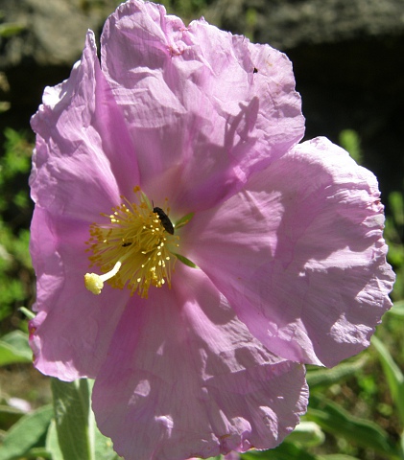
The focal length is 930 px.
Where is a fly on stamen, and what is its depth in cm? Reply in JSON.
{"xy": [164, 219], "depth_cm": 16.2}
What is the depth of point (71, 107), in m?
0.148
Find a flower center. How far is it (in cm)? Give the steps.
Location: (132, 247)
Endpoints: (99, 293), (156, 207)
Size in pixels = √((156 − 99)² + (293 − 207)²) = 103 px
Actual size ≈ 1.8 cm
Distance from the camera = focal length × actual size / size in pixels = 930 × 1.8 / 103 = 16.3 cm
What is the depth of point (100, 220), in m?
0.162
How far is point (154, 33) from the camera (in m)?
0.149
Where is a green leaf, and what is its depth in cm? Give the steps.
Location: (349, 425)
Endpoints: (309, 404), (396, 451)
Size in pixels = √((396 − 309)² + (451 − 404)²) = 99 px
Actual size ≈ 2.3 cm
Distance from the camera = focal length × actual size / size in pixels = 930 × 2.3 / 99 = 21.6 cm
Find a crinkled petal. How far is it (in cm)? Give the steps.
Location: (300, 255)
Endpoints: (279, 159), (325, 364)
Size in pixels = √((325 − 279)² + (364 − 159)²) = 210 px
Actual size ≈ 3.4 cm
Distance from the camera = focal length × actual size / size in pixels = 930 × 3.4 / 210 = 15.1 cm
